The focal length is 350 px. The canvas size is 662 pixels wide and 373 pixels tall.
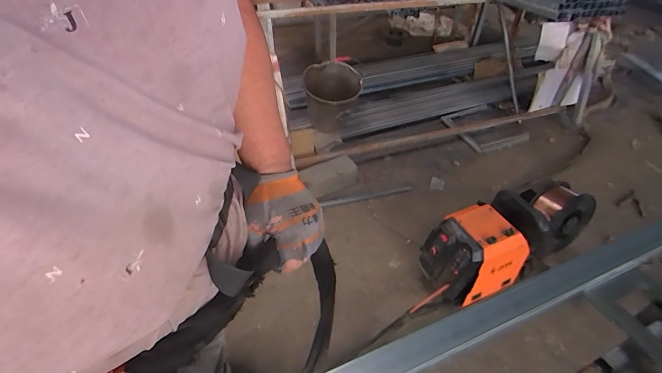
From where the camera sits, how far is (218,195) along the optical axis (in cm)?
35.5

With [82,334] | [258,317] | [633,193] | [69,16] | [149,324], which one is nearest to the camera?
[69,16]

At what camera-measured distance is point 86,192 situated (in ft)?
0.67

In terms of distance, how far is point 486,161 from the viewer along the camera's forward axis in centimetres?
201.4

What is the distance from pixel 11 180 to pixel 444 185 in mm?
1916

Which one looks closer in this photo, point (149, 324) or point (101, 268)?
point (101, 268)

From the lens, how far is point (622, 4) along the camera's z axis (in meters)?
1.48

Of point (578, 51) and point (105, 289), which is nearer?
point (105, 289)

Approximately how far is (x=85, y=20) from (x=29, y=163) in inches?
3.07

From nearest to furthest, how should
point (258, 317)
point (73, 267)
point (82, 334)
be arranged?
point (73, 267)
point (82, 334)
point (258, 317)

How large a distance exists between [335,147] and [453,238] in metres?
0.93

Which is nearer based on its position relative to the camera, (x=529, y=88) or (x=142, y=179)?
(x=142, y=179)

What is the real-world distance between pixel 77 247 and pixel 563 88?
8.362ft

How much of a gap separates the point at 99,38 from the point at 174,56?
50mm

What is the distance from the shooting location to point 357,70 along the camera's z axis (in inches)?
78.85

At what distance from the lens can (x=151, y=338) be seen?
1.109 feet

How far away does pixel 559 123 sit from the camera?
2247mm

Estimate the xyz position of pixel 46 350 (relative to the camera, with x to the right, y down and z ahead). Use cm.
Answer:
(-16.5, 9.5, 20.3)

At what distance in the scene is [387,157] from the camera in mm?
2057

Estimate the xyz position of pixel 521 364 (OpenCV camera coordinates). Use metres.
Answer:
(0.669, 0.626, 1.233)

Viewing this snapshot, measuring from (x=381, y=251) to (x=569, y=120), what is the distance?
1.63 meters

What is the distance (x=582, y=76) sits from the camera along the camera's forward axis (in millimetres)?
1975

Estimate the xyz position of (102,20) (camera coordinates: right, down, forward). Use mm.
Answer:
(-123, -89, 189)
